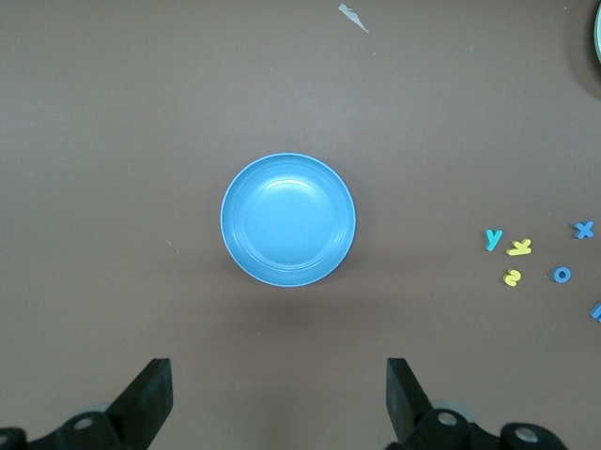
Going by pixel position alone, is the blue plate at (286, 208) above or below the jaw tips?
above

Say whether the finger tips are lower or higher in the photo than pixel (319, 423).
higher

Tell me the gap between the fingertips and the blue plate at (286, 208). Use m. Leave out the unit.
0.39

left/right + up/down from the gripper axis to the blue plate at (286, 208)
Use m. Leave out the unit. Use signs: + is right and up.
-0.02, 0.06

